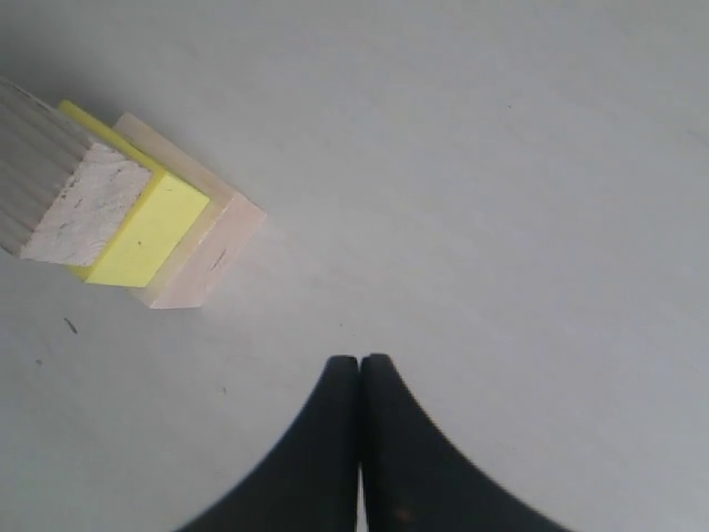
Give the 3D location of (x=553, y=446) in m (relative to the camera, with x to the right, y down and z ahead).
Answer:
(0.128, 0.129, 0.352)

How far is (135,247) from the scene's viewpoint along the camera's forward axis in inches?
10.10

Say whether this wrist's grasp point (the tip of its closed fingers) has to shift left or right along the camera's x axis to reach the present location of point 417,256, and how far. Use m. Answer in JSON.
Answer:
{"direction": "right", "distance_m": 0.042}

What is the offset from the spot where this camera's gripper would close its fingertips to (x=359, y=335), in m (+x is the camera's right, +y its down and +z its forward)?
(0.003, 0.027, 0.248)

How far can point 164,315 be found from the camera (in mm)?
379

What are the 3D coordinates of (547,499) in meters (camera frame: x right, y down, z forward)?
(0.123, 0.161, 0.349)

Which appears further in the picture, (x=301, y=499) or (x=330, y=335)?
(x=330, y=335)

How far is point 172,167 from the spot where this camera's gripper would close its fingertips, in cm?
22.3

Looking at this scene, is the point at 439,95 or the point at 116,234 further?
the point at 439,95

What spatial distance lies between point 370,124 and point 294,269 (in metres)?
0.114

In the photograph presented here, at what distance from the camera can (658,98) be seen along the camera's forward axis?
37.3 centimetres

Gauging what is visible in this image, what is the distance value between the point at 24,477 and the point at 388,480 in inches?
15.65

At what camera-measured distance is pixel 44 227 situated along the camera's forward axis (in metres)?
0.194

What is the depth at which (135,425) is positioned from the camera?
372 millimetres

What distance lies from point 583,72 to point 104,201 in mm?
318

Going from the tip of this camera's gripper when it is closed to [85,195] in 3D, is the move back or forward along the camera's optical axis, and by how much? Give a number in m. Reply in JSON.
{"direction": "forward", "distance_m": 0.084}

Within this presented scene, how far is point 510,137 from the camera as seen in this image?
0.375 metres

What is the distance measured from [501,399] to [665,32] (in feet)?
0.899

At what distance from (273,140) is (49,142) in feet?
0.664

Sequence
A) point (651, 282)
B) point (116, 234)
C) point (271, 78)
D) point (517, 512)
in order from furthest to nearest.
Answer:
1. point (271, 78)
2. point (651, 282)
3. point (116, 234)
4. point (517, 512)

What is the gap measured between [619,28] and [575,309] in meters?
0.197

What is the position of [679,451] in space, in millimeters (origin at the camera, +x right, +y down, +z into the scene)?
(205, 130, 346)

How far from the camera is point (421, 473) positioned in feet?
0.239

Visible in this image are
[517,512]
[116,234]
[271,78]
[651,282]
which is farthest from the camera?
[271,78]

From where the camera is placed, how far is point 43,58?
1.316 ft

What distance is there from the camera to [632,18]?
381mm

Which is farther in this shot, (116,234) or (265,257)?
(265,257)
